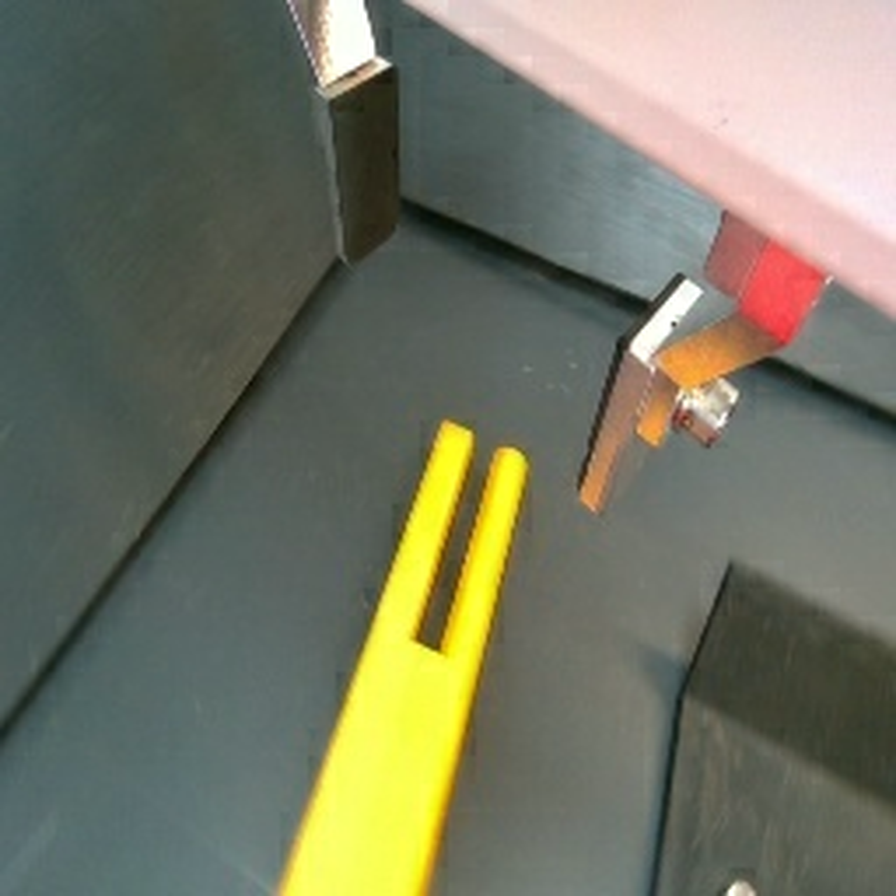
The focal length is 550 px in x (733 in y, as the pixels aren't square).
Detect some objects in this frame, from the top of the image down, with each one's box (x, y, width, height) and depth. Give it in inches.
- yellow forked plastic tool: [280, 424, 248, 472], 6.7 in
- black metal block: [654, 567, 242, 329], 7.5 in

